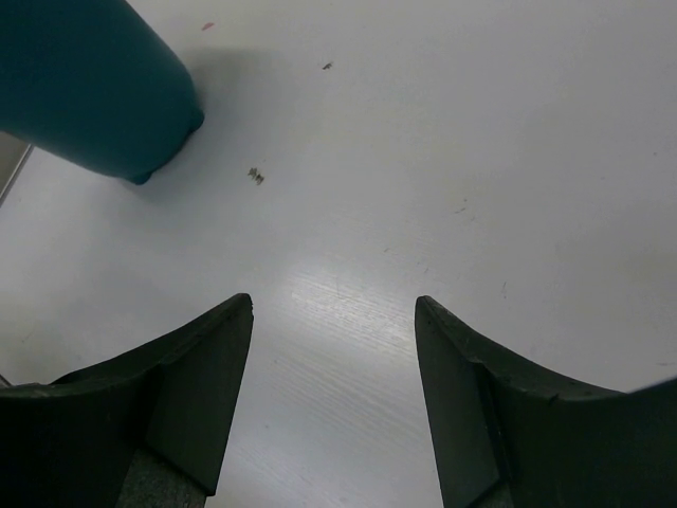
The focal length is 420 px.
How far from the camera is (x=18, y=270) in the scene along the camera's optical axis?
0.666m

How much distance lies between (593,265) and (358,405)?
235 millimetres

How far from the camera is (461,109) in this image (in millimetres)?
433

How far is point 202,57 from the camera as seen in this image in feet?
2.118

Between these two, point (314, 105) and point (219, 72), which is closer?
point (314, 105)

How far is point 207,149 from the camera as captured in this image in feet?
1.869

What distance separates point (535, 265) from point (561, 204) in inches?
2.34

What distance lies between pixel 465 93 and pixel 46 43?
42.1cm

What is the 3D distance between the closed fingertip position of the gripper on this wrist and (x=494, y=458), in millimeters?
89

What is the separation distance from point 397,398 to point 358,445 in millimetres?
54

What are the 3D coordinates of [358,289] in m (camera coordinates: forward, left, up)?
(0.415, -0.010, -0.038)

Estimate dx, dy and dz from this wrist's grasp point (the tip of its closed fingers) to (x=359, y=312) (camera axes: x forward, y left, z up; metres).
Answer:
(0.257, -0.017, -0.041)

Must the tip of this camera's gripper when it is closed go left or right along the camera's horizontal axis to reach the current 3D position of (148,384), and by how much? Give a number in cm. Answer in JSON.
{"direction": "left", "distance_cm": 3.0}

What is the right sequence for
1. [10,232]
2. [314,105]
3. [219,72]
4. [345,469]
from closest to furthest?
[345,469]
[314,105]
[219,72]
[10,232]

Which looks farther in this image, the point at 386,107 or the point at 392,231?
the point at 386,107

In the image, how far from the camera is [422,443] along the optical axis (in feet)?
1.135

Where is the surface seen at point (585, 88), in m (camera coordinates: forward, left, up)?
(0.387, -0.224, 0.153)

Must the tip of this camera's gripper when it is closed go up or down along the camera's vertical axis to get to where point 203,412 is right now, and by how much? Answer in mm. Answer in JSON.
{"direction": "down", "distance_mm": 21}

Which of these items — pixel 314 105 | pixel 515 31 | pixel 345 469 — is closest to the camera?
pixel 345 469

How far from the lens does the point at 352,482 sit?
1.175 feet

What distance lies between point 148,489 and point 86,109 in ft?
1.668

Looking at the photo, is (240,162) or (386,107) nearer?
(386,107)

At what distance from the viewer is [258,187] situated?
511 mm

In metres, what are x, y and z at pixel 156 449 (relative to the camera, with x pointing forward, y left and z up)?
(0.077, 0.036, -0.037)

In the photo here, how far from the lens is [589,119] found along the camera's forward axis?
0.377m

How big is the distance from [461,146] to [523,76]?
0.309 ft

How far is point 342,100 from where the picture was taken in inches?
19.77
